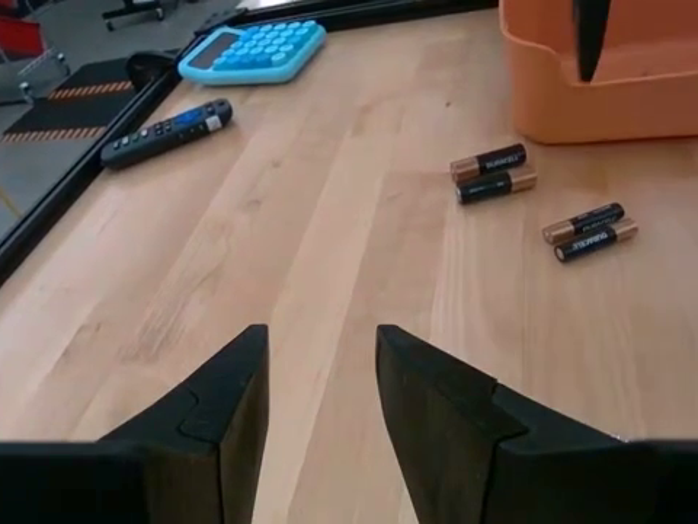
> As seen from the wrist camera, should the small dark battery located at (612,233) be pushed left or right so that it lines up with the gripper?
Left.
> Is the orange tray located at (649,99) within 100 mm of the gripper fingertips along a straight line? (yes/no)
No.
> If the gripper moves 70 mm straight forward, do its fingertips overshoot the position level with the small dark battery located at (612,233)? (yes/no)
No.
